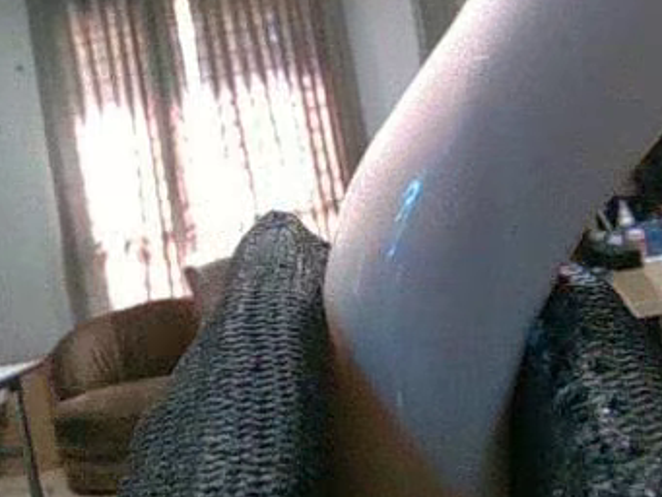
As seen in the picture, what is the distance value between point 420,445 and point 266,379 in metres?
0.017

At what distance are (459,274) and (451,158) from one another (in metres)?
0.011

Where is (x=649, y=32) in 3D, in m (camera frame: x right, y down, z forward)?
(0.031, -0.021, 0.074)

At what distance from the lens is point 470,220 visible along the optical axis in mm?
72

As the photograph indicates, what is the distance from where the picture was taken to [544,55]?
0.236ft

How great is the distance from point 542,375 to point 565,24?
32mm

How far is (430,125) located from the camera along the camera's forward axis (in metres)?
0.075

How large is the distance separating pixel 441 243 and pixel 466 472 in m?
0.021

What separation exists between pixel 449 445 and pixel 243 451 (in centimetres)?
2.2

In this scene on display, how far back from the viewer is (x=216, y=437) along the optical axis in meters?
0.062

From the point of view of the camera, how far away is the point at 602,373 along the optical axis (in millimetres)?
66

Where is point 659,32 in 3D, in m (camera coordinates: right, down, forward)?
(0.032, -0.021, 0.074)

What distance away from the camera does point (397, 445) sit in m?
0.074

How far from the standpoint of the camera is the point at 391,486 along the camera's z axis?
0.074 m

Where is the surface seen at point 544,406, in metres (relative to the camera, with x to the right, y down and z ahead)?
(0.018, 0.013, 0.068)

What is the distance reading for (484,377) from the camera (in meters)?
0.072

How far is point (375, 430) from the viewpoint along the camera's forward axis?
0.074 metres

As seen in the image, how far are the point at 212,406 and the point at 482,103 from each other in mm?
36
